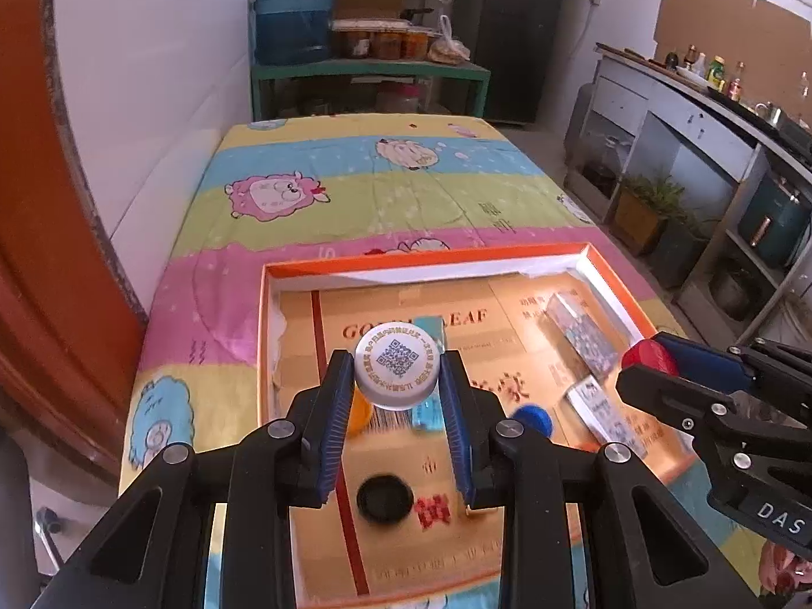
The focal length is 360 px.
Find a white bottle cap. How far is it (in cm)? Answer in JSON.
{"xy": [396, 370], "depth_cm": 11.6}
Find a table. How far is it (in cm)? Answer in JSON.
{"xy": [359, 161], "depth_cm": 46.6}
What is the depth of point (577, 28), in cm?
176.7
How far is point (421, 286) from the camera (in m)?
0.296
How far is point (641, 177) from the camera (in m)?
1.239
